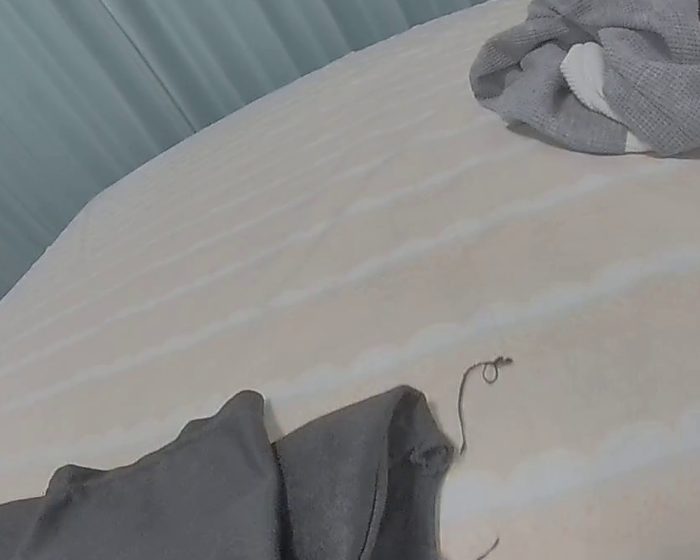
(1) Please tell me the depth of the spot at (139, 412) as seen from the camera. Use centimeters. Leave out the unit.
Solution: 23.8
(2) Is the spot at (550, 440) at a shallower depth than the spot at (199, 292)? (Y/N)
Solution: Y.
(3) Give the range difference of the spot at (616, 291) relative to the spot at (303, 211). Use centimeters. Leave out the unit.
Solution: -19.1
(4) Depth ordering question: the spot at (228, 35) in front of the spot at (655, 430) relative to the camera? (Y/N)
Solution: N.
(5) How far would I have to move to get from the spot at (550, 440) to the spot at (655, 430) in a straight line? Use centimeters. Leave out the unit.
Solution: 3.5
